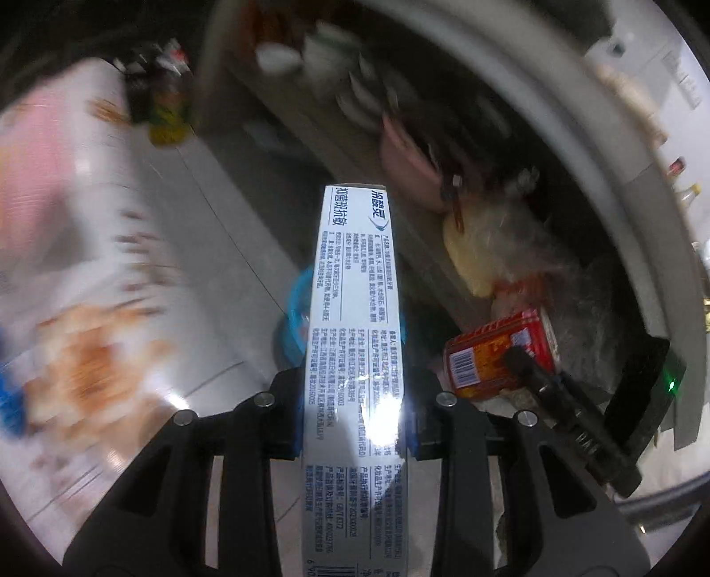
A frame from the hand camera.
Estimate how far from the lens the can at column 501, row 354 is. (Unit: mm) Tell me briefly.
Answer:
175mm.
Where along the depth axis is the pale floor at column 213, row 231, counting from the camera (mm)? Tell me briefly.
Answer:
Roughly 681mm.
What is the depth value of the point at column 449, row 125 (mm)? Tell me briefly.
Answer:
605mm from the camera.
